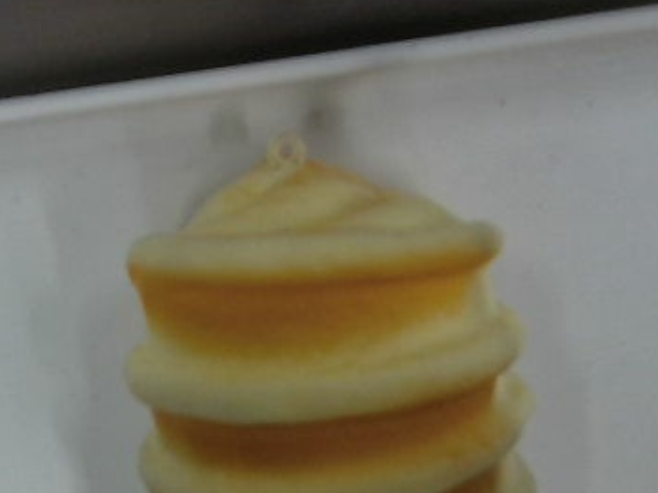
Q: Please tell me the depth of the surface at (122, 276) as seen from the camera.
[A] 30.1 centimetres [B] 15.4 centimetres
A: [B] 15.4 centimetres
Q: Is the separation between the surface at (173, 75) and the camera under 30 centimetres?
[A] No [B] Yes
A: [B] Yes
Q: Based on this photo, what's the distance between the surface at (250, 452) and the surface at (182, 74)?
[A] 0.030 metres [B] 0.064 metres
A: [B] 0.064 metres
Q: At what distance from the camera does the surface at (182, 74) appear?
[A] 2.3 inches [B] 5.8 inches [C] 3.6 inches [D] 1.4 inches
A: [B] 5.8 inches
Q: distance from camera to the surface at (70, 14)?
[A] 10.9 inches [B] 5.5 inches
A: [B] 5.5 inches
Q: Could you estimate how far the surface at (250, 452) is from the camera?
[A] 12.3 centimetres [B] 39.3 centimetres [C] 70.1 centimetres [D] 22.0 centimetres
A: [A] 12.3 centimetres
